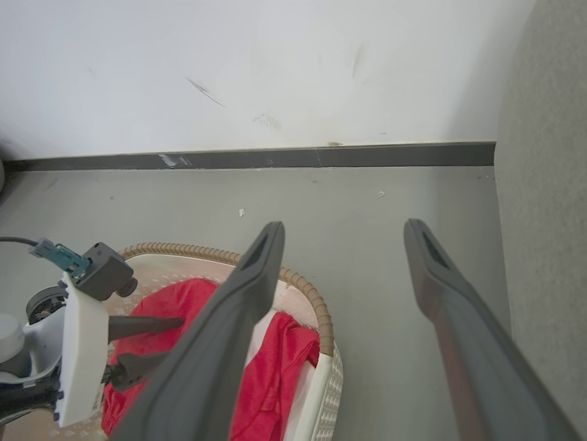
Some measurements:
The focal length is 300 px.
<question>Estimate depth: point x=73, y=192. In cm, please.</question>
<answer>80.4 cm</answer>
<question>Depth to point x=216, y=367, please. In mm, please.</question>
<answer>65 mm</answer>
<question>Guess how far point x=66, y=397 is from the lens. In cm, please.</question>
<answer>20.5 cm</answer>
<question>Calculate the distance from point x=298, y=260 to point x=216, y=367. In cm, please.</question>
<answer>39.3 cm</answer>
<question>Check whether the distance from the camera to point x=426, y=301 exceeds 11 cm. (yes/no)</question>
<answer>No</answer>
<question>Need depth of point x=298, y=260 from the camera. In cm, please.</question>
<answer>45.6 cm</answer>
